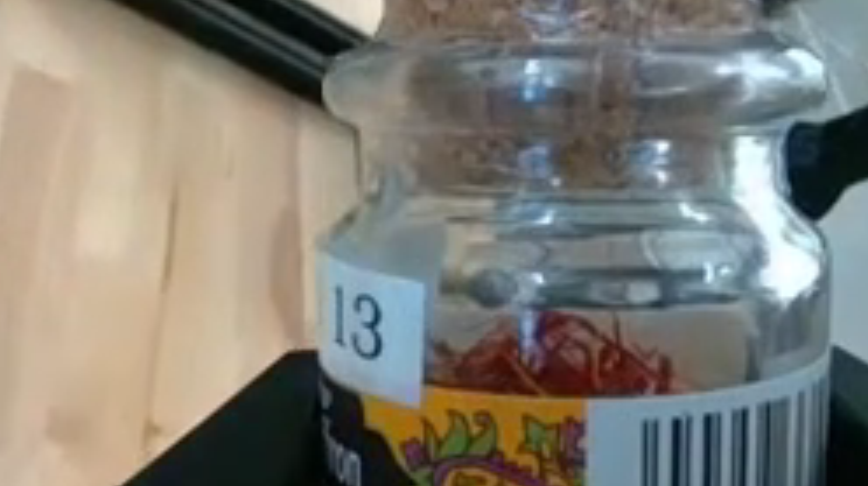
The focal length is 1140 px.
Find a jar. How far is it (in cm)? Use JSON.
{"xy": [568, 260], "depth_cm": 7.3}
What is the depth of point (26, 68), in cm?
58.1
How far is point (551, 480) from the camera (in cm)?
7.3
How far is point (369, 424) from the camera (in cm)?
8.0
